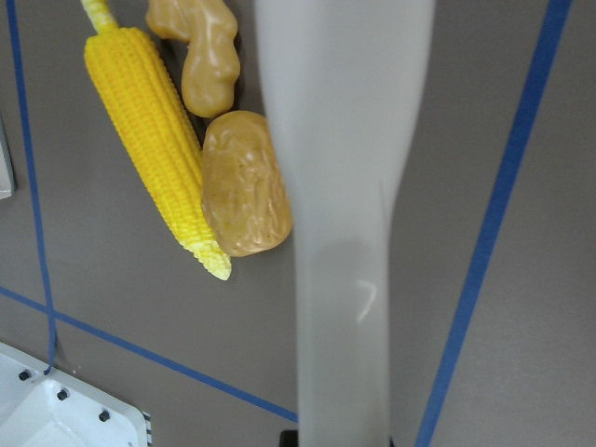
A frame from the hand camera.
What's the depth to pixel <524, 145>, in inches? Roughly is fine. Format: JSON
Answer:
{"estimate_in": 9}
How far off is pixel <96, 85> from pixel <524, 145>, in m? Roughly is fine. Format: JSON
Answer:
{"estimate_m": 0.26}
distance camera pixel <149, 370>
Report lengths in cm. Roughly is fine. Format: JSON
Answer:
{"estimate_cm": 43}
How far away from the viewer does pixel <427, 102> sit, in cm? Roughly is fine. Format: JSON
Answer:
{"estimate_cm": 25}
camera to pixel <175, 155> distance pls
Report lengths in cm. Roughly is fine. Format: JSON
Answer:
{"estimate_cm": 28}
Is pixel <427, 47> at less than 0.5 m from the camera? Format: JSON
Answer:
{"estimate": true}
